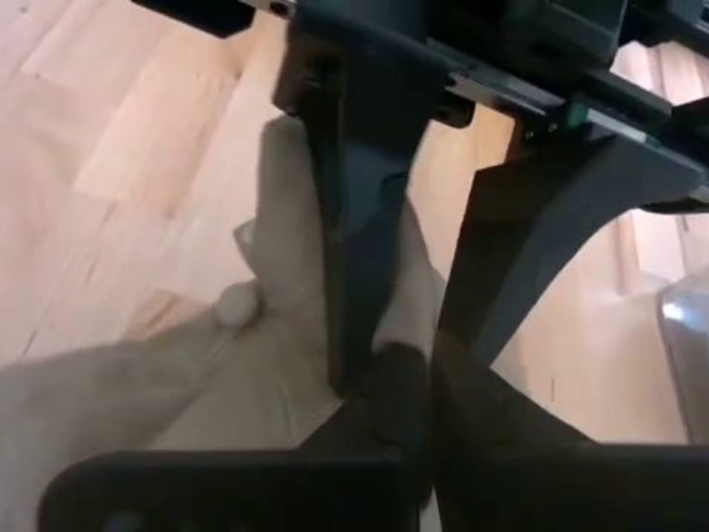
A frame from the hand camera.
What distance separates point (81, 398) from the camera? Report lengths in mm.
183 millimeters
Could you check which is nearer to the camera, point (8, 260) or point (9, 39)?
point (8, 260)
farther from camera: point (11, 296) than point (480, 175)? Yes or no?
yes
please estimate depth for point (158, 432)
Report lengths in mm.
183 millimeters
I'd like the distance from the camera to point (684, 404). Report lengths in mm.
269 millimeters
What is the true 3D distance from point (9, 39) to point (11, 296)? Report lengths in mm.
138 millimeters
